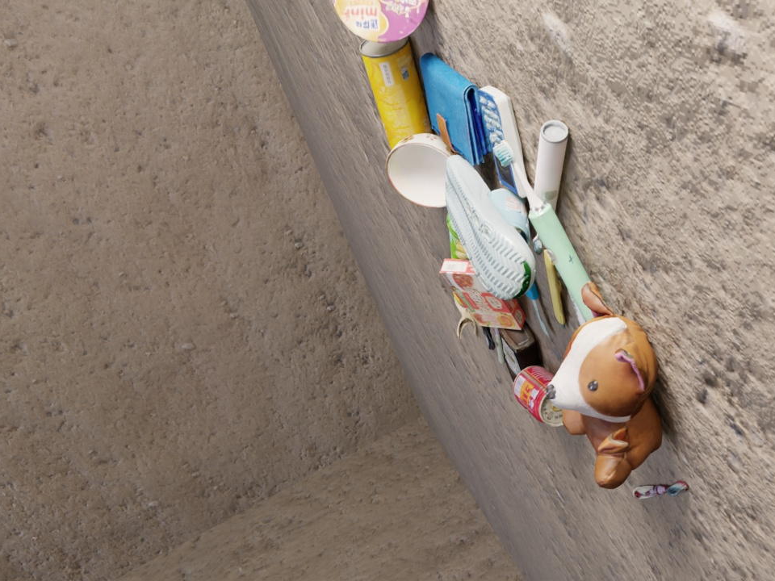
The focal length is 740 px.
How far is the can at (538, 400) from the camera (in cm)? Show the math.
Opposite edges: (537, 365), (551, 426)
Actual span ≈ 9.2 cm
Span in pixels = √((551 - 537)² + (426 - 365)²) = 63 px
Distance = focal length · actual span / span in pixels = 740 · 9.2 / 63 = 108.1 cm
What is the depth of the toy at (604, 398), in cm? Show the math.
Opposite edges: (590, 282), (615, 488)
Actual span ≈ 21.4 cm
Span in pixels = √((615 - 590)² + (488 - 282)²) = 208 px
Distance = focal length · actual span / span in pixels = 740 · 21.4 / 208 = 76.1 cm
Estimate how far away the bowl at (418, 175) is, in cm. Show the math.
Opposite edges: (425, 133), (425, 207)
Actual span ≈ 10.6 cm
Span in pixels = 207 - 133 = 74 px
Distance = focal length · actual span / span in pixels = 740 · 10.6 / 74 = 106.0 cm
